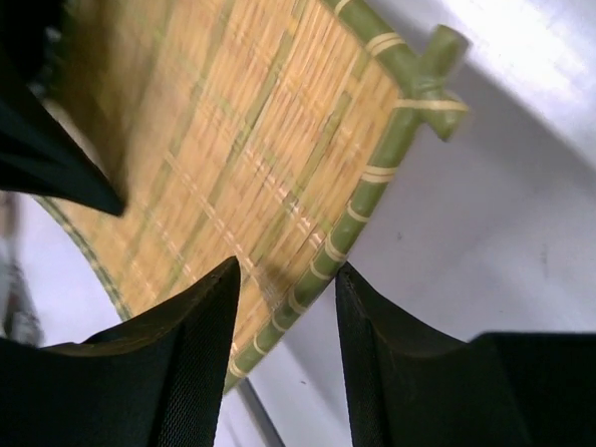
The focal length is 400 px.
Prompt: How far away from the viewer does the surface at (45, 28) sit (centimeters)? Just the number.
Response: 21.6

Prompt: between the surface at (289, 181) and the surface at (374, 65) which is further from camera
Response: surface at (289, 181)

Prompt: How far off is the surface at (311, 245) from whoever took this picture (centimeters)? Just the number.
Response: 15.1

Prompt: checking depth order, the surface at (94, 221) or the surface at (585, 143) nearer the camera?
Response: surface at (585, 143)

